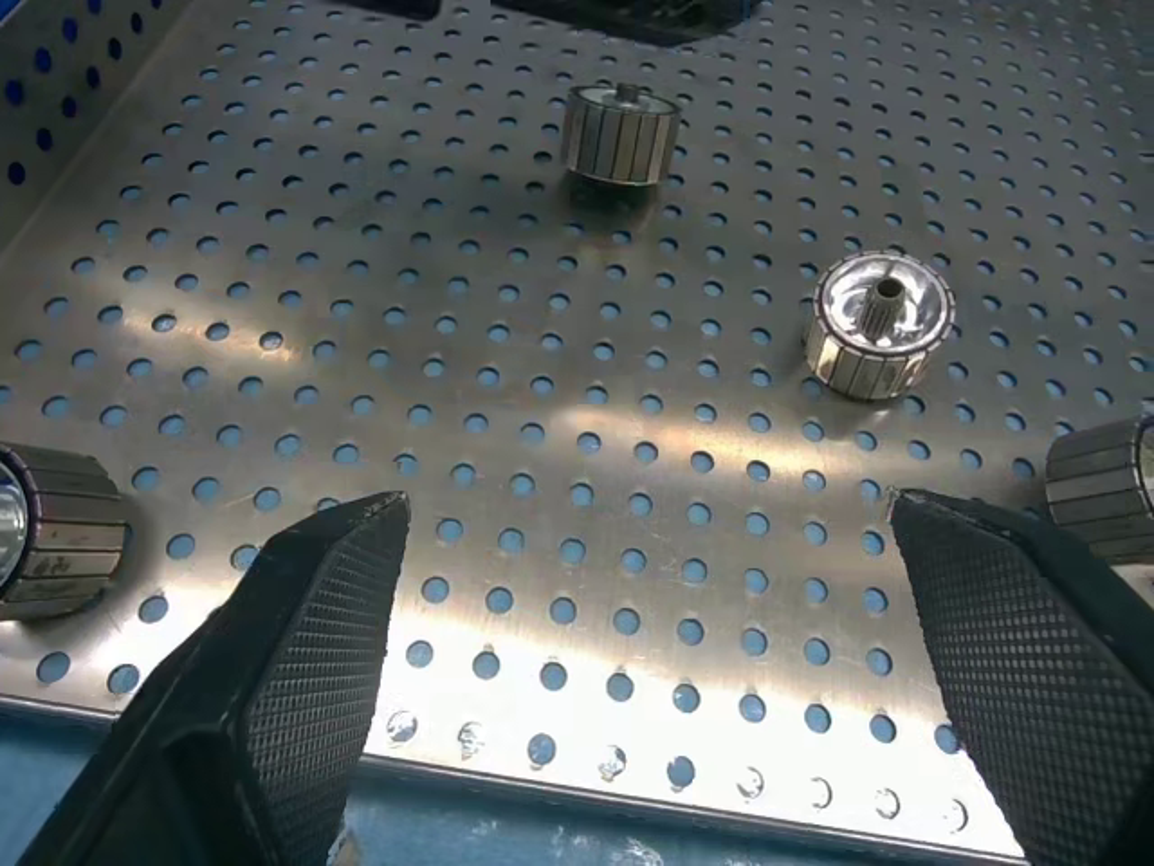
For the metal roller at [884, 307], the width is 3.8 cm.
